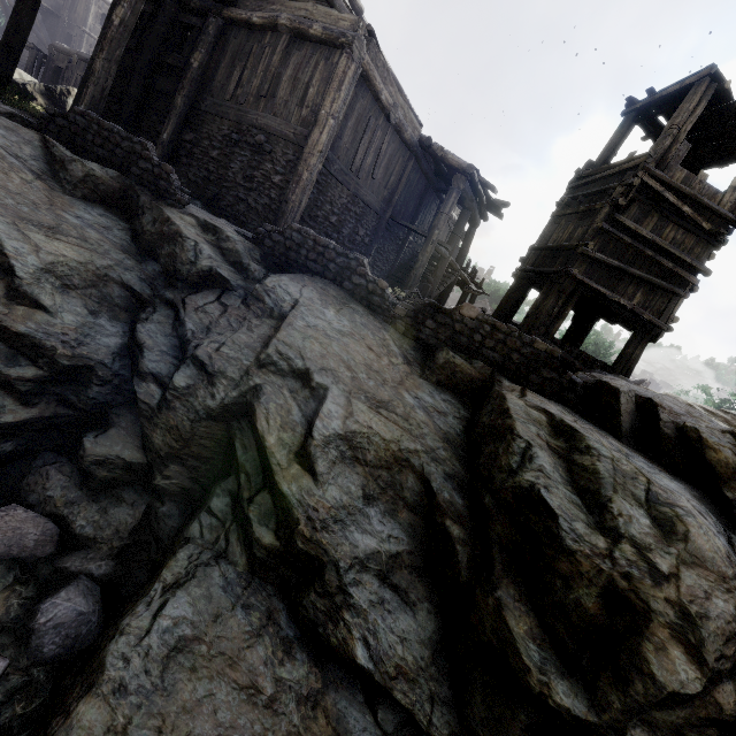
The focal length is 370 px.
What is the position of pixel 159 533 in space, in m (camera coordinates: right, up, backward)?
(-3.03, -2.39, -5.34)

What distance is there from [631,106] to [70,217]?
1618cm

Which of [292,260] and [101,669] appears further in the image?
[292,260]

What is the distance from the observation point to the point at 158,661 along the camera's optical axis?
345 cm

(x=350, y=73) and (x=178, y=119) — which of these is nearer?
(x=350, y=73)

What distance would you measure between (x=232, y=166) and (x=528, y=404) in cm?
1001

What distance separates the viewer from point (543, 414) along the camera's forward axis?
4.99 m

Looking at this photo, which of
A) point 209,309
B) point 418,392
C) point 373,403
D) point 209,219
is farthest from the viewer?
point 209,219

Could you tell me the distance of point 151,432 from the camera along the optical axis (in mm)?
5426

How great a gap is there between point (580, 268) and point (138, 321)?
37.0 feet

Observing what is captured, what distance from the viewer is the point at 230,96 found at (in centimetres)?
1022

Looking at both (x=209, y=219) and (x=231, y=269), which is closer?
(x=231, y=269)

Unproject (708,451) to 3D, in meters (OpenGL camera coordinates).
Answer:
(4.27, -1.04, -4.61)

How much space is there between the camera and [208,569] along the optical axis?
423cm

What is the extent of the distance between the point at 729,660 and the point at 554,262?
36.6 ft

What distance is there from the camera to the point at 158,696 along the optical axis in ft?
10.7

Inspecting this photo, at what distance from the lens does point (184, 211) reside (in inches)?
281

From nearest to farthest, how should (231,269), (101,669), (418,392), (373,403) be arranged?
(101,669) → (373,403) → (418,392) → (231,269)

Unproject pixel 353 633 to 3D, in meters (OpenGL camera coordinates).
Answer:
(-0.15, -2.82, -3.91)

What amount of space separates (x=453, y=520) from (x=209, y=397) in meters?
3.72

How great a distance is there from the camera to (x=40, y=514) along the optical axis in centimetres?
501

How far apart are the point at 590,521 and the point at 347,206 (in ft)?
35.3

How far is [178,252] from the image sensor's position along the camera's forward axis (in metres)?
6.71
